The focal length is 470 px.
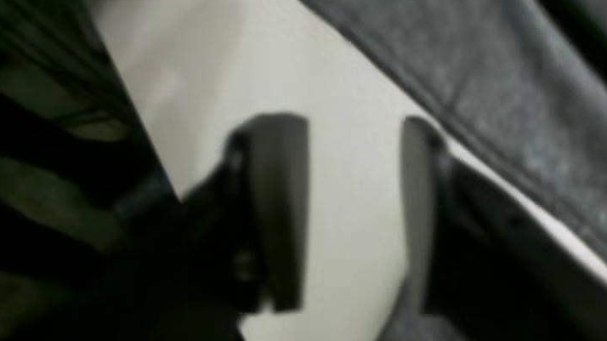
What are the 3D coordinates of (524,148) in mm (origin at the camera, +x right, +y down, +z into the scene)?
(99, -10, 199)

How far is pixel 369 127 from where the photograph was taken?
8.93 inches

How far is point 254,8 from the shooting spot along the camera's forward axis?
0.283m

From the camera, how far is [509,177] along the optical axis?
0.196 meters

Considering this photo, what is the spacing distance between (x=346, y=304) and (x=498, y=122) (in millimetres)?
108

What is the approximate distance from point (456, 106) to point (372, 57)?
0.175 feet

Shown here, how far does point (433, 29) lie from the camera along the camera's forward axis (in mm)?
241

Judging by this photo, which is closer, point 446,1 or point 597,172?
point 597,172

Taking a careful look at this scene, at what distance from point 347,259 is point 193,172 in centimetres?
9.5

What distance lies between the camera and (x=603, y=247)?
0.569 feet

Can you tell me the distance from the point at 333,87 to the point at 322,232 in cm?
7.8

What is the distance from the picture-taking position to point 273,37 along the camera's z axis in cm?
27.0

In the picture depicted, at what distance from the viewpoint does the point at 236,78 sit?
0.264m

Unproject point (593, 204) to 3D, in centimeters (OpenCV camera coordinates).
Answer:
(12.1, 1.4, 18.1)

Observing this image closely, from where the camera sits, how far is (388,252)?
199 mm

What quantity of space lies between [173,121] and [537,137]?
0.188 m

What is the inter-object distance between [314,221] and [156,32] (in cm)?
16.5

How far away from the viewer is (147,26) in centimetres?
30.3

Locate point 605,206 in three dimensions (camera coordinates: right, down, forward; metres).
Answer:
(0.125, 0.015, 0.179)
